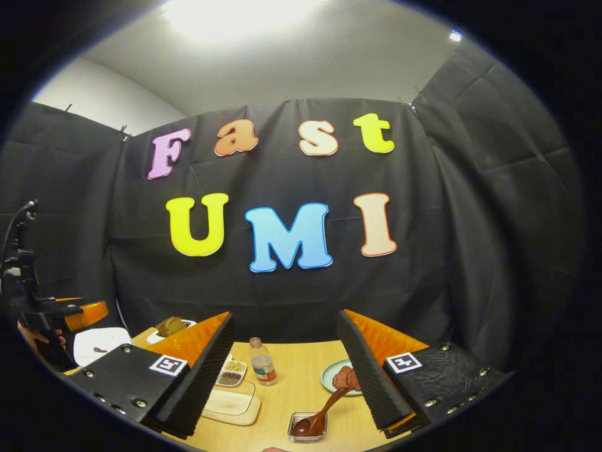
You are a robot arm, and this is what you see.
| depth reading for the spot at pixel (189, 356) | 2.8 inches |
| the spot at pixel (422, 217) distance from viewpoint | 31.9 inches |
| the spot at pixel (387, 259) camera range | 31.4 inches |
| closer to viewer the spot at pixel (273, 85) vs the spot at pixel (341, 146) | The spot at pixel (341, 146) |
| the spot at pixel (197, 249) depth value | 31.7 inches |
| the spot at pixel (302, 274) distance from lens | 31.6 inches |
